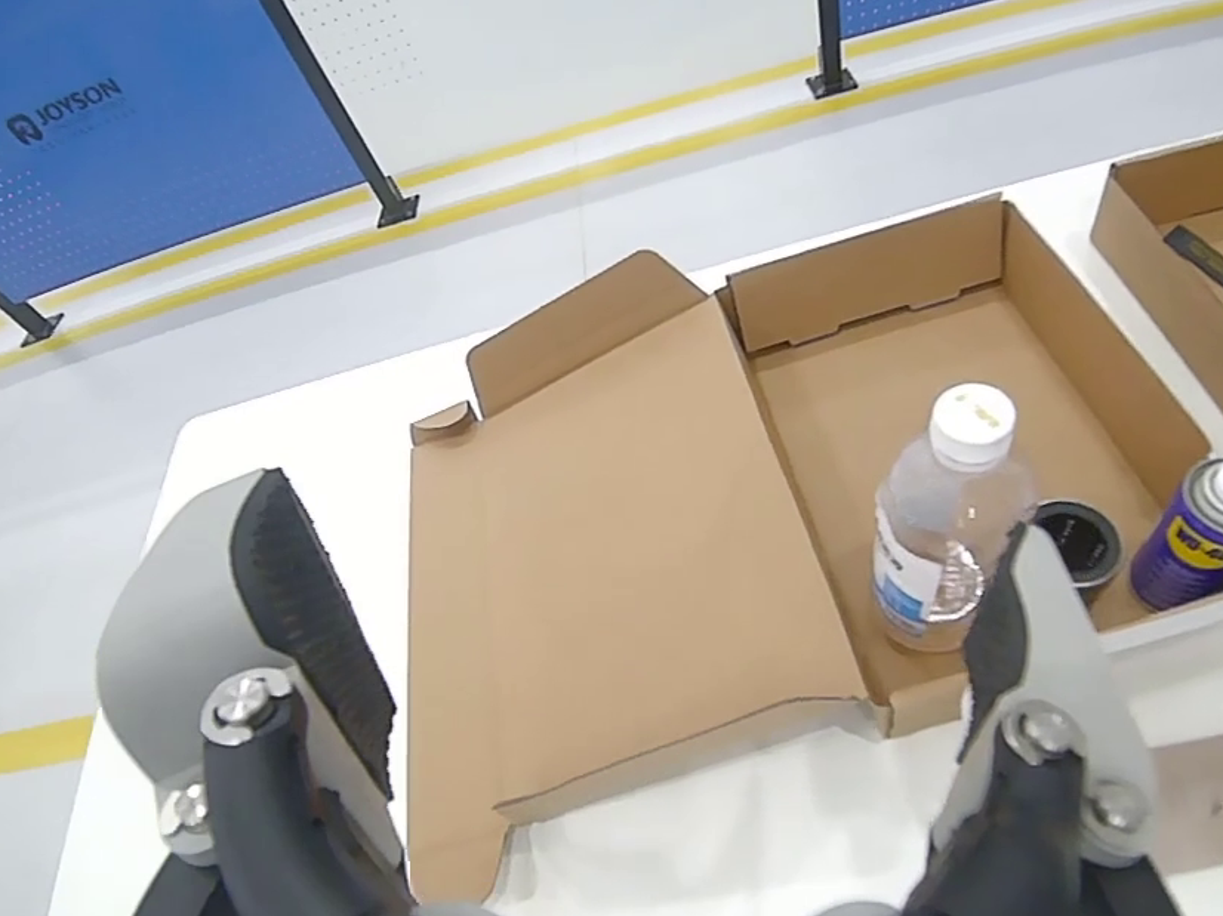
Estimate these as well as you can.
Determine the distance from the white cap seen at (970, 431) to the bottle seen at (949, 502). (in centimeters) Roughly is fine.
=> 4
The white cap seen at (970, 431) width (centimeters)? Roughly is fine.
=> 3
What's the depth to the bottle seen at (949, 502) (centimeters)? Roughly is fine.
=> 29
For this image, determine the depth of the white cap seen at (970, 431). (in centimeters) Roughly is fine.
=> 27
